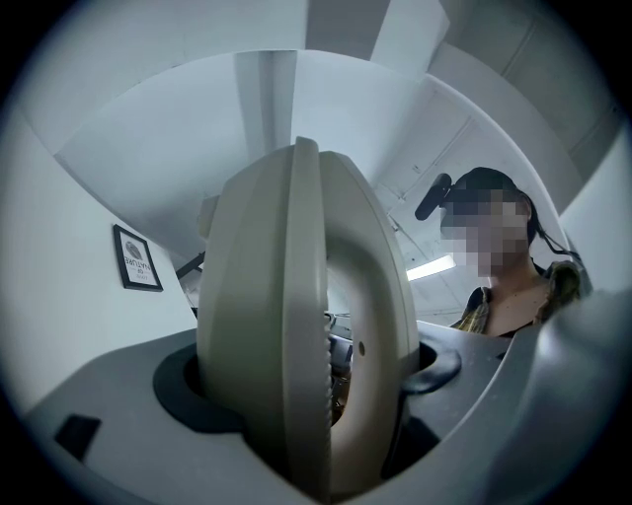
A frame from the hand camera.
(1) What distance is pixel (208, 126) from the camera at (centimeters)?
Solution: about 41 centimeters
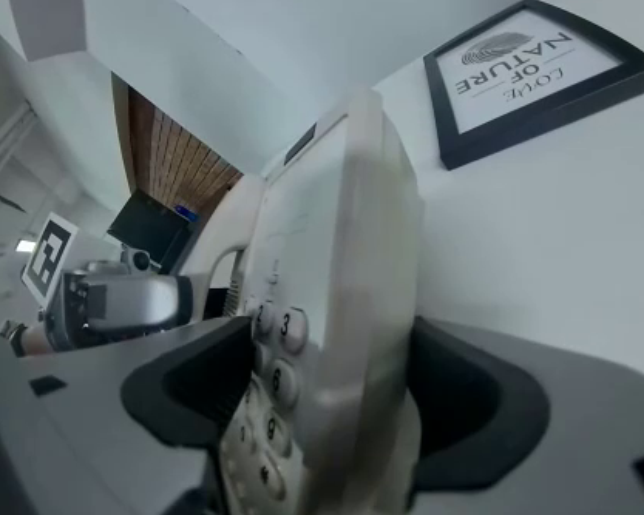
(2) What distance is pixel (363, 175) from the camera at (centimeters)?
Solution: about 7 centimeters
